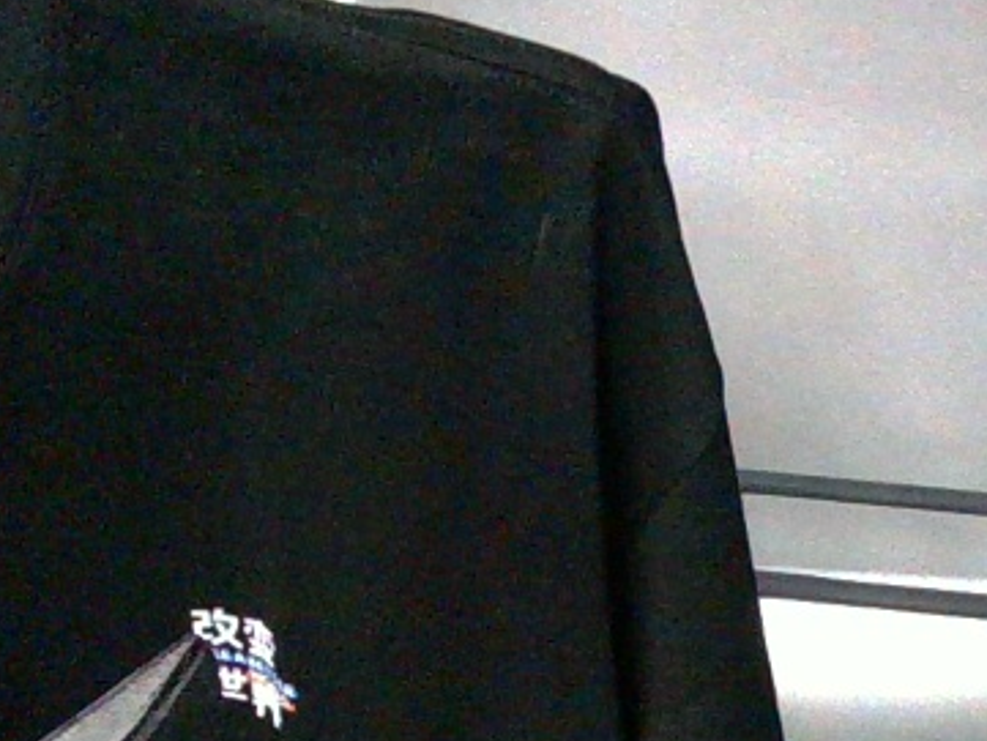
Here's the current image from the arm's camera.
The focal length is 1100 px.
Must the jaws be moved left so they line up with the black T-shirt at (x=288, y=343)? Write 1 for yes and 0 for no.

1

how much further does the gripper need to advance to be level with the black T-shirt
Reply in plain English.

Close to 0.171 meters.

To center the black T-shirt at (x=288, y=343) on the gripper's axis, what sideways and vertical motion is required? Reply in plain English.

You'd move 0.075 meters to the left and 0.038 meters down.

